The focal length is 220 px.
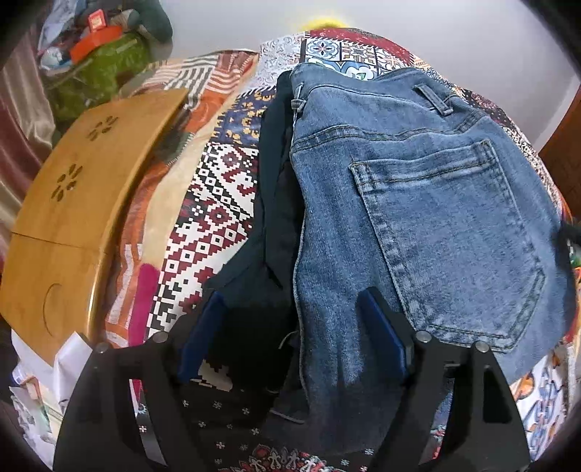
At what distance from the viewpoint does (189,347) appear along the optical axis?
2.69 inches

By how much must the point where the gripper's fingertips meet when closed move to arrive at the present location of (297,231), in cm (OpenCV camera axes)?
(0.5, -3.6, 0.0)

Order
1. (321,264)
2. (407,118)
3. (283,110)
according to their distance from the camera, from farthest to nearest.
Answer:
(283,110), (407,118), (321,264)

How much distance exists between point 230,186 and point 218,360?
0.509ft

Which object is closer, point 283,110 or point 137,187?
point 283,110

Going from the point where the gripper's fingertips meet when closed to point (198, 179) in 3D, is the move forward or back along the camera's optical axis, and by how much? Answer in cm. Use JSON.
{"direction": "forward", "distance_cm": 6.5}

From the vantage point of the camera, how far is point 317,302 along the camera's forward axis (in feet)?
0.342

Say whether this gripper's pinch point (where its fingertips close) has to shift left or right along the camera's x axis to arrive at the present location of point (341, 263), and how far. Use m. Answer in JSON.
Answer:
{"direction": "right", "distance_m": 0.026}

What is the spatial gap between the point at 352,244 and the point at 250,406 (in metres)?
0.131

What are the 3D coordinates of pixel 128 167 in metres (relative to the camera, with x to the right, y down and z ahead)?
(-0.217, -0.088, 0.230)

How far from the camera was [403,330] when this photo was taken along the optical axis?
0.071 meters

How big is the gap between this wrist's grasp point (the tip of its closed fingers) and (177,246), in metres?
0.088

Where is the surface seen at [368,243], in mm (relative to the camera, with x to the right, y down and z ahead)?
(40, 5, 109)

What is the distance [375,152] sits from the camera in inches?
4.95

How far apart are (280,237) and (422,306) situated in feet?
0.288

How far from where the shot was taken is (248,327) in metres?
0.119

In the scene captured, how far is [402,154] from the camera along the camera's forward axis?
0.124 m

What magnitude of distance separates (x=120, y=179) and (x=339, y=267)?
11.15 inches

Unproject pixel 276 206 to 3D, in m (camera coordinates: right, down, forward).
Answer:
(-0.009, -0.018, 0.143)

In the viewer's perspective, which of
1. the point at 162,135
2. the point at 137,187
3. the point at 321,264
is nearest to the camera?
the point at 321,264

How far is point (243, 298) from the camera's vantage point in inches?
4.91

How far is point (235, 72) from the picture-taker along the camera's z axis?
46.7cm

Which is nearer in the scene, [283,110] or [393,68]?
[283,110]

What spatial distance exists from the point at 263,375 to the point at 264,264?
71mm

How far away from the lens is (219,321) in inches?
4.06

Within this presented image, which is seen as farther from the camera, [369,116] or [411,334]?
[369,116]

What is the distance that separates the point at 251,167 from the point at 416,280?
192mm
